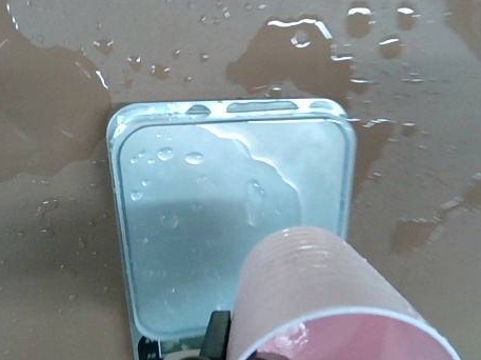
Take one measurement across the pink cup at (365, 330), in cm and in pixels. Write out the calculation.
Real size ≈ 6.9 cm
Edges: (232, 316), (445, 340)
Size in the image = sqrt((445 - 232)^2 + (340 - 316)^2) = 214 px
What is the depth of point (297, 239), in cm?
17.1
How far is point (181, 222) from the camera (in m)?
0.239
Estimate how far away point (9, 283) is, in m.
0.268
